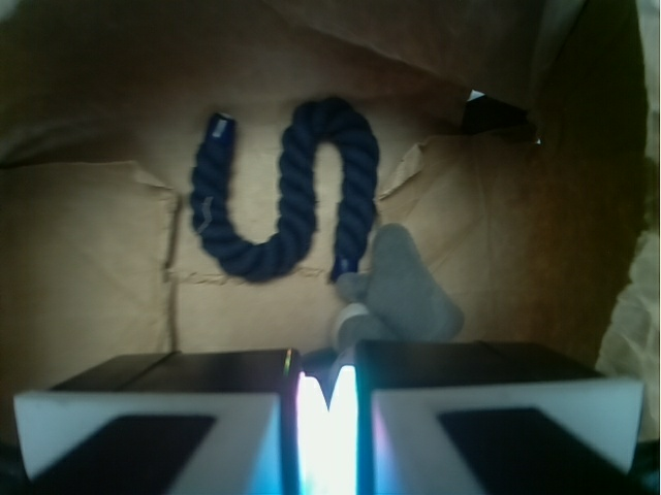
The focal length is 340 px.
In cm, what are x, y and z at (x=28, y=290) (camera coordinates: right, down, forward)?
(-13.9, 1.8, 15.6)

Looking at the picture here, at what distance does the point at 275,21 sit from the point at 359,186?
7.4 cm

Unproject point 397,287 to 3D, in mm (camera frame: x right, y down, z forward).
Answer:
(36, 15, 147)

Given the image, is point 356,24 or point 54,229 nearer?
point 356,24

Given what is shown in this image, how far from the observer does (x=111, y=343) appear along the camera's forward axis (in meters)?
0.157

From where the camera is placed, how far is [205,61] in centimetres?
13.8

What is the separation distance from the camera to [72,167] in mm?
156

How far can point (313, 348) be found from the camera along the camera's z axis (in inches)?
6.45

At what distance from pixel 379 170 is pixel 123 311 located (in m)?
0.139

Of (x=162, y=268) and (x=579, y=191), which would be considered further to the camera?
(x=162, y=268)

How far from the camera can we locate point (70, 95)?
13.6cm

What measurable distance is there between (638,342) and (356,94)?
13.8cm

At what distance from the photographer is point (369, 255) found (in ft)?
0.523

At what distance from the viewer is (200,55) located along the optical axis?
0.135m

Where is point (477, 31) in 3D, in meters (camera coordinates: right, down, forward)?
(0.044, -0.060, 0.087)

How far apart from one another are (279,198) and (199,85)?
6.1 centimetres

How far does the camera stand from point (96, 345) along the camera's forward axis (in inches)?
6.17

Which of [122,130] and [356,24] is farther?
[122,130]

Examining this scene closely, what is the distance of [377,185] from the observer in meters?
0.160

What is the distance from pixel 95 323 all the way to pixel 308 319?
0.102m
